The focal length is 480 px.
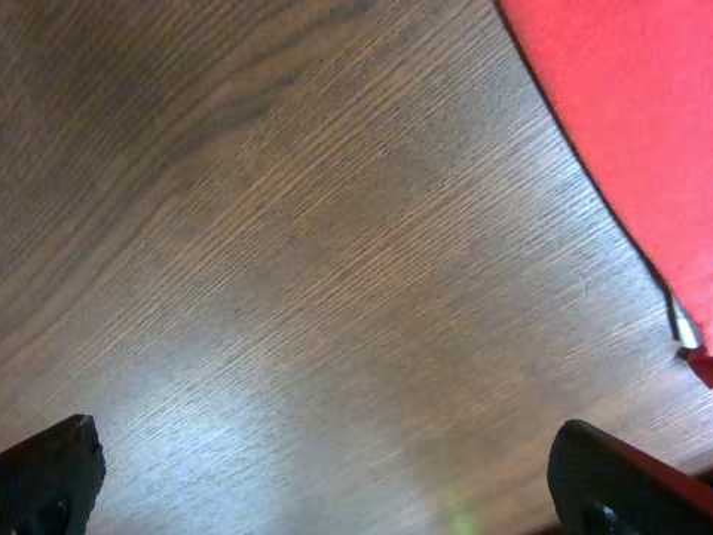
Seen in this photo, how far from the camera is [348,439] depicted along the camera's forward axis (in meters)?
0.27

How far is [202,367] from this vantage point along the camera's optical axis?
9.46 inches

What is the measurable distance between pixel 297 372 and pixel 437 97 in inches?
5.70

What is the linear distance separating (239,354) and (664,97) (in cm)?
20.5

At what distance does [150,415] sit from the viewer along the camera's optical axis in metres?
0.26

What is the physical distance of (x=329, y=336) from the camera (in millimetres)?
232

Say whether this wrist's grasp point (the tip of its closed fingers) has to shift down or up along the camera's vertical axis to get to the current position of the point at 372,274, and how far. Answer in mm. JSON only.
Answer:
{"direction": "up", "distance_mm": 32}

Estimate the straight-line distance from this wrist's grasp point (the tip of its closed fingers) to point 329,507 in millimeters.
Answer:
236

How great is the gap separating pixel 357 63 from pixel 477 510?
0.890ft

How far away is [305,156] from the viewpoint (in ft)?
0.61

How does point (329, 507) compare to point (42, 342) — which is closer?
point (42, 342)

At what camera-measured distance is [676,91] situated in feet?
0.57

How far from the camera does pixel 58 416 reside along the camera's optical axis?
0.840 feet

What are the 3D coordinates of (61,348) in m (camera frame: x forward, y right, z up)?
(0.232, -0.148, -0.041)

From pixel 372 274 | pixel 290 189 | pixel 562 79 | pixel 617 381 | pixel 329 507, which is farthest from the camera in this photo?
pixel 329 507

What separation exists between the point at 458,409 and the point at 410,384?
3.2 centimetres

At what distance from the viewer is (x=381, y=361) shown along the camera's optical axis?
24.1 centimetres

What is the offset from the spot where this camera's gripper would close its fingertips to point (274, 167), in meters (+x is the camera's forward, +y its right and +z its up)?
(0.094, -0.026, 0.074)

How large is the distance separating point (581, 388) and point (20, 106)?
284 mm

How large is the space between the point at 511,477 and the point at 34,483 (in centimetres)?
27.5

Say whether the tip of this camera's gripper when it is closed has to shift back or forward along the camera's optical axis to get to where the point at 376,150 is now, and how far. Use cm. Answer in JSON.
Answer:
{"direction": "forward", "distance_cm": 9.2}

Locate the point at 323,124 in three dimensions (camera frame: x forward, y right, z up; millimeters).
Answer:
(181, -13, 54)

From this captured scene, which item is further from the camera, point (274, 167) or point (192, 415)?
point (192, 415)

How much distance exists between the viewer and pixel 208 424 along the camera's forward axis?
10.27 inches

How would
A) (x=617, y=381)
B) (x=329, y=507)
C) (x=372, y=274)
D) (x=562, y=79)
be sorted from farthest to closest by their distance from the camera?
(x=329, y=507)
(x=617, y=381)
(x=372, y=274)
(x=562, y=79)

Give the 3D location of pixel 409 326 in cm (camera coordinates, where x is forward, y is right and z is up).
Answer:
(23.1, 2.5, -2.8)

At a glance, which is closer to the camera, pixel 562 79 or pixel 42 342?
pixel 562 79
